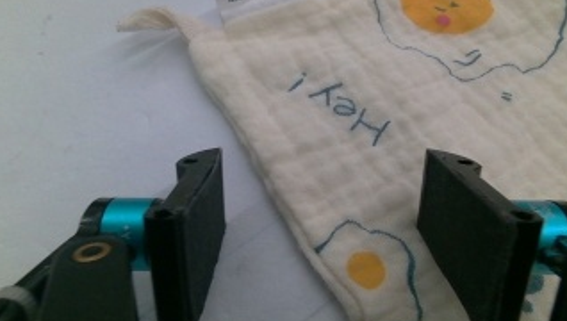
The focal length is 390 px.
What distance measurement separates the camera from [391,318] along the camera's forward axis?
9.7 centimetres

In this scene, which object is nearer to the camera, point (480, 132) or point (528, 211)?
point (528, 211)

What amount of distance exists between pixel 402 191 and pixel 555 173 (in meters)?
0.049

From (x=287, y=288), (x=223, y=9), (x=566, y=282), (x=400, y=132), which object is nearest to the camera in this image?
(x=566, y=282)

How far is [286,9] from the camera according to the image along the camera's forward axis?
15.0 cm

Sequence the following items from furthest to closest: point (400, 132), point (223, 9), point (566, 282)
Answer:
point (223, 9) > point (400, 132) > point (566, 282)

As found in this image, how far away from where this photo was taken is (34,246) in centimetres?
10.5

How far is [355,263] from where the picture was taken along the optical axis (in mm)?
104

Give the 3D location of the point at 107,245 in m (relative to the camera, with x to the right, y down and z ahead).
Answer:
(-0.029, 0.014, 0.065)

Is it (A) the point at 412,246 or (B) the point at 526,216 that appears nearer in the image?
(B) the point at 526,216

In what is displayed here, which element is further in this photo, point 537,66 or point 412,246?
point 537,66

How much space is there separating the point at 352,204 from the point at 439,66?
6.3cm

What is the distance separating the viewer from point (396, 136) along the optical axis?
0.123 m

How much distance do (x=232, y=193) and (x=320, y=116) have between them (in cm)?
3.8

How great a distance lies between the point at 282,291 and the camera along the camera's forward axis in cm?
10.0

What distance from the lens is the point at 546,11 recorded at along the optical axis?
151mm

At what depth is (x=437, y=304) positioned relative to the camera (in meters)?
0.099

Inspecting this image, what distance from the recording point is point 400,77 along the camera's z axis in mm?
134

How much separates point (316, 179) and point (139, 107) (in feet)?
0.205

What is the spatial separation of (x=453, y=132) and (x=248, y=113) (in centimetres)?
6.6

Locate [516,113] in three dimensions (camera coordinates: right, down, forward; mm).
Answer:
(78, -16, 128)

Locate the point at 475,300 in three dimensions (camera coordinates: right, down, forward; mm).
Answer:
(36, 26, 72)

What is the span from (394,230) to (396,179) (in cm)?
1.6
